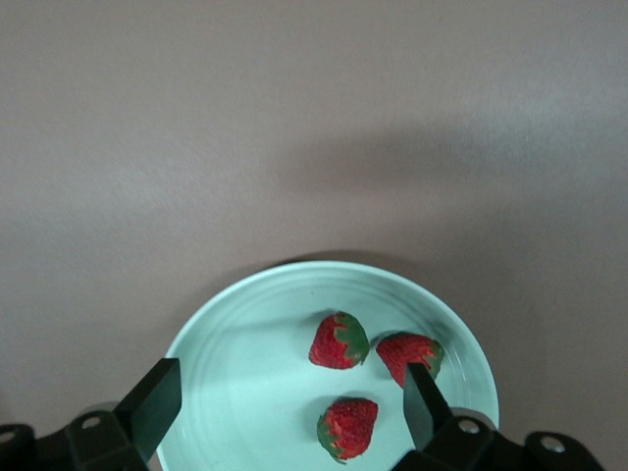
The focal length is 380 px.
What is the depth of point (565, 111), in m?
0.213
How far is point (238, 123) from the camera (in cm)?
21.5
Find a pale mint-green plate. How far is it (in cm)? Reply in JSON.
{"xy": [256, 396], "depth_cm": 24.0}
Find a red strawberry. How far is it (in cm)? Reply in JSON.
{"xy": [345, 426], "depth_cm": 21.7}
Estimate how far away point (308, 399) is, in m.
0.241
